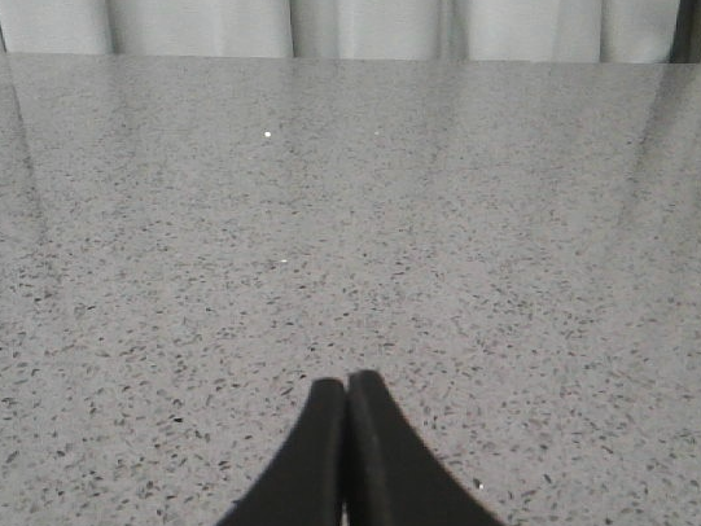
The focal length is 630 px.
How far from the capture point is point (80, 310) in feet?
0.80

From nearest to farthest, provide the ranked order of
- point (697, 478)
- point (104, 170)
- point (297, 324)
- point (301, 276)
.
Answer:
point (697, 478) → point (297, 324) → point (301, 276) → point (104, 170)

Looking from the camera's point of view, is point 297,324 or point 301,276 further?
point 301,276

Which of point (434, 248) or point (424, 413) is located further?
point (434, 248)

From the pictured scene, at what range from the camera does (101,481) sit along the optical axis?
17.7cm

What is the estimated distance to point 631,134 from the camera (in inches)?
16.62

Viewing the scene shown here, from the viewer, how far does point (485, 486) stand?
0.18 meters

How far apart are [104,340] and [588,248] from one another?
21.1 centimetres

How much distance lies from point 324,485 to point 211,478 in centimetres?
11.1

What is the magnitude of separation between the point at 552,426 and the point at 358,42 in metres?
0.46

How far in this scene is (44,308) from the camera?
245 millimetres

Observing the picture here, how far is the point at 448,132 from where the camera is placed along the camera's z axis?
1.373 feet

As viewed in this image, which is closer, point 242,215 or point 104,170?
point 242,215

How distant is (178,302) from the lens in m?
0.25

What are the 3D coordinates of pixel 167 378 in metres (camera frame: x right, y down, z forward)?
(-0.061, 0.039, 0.213)

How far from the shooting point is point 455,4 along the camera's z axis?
571 mm

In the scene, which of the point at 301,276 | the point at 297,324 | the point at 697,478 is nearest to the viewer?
the point at 697,478

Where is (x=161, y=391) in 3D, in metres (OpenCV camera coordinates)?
(-0.062, 0.042, 0.208)

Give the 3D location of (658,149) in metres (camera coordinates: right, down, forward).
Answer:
(0.192, -0.071, 0.398)

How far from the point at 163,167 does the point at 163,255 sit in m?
0.10

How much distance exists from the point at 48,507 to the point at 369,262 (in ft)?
0.51

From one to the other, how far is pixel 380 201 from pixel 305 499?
262 mm

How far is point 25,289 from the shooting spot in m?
0.26
